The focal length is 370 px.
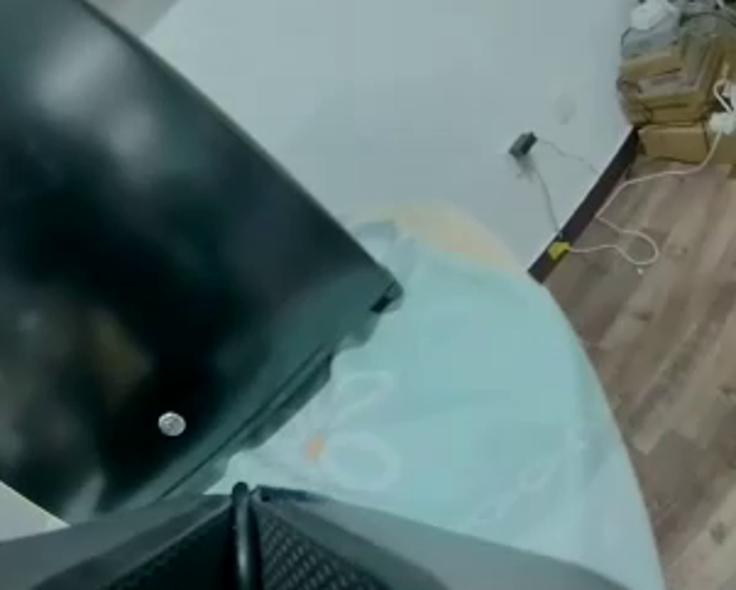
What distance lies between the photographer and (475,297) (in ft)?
0.846

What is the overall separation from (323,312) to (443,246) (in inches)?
4.59

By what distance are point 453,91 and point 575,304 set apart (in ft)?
2.158

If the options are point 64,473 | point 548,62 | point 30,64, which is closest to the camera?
point 30,64

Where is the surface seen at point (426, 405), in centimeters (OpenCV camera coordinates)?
(3.7, 6.5, 22.3)

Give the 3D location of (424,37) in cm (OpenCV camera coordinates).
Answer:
(17.9, -64.7, 87.5)

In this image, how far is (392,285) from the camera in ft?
0.991

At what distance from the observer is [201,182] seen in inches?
8.61

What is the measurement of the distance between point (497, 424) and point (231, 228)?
19.8 cm

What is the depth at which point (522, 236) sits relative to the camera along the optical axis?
3.710ft

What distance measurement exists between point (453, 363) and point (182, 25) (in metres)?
0.903

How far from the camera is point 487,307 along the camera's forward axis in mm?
245

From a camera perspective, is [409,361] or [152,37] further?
[152,37]

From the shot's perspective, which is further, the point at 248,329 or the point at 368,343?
the point at 368,343

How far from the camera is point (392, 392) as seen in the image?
0.245 m

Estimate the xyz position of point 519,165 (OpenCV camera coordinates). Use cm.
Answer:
(44.6, -36.4, 106.6)

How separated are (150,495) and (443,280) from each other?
317mm

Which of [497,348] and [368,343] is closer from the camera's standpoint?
[497,348]

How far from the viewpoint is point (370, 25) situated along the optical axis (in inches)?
32.22

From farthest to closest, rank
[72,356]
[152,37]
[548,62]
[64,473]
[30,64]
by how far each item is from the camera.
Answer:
[548,62], [152,37], [64,473], [72,356], [30,64]

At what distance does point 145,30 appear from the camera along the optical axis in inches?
24.78

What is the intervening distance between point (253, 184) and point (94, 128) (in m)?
0.114

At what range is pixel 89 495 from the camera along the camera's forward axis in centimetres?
24.9
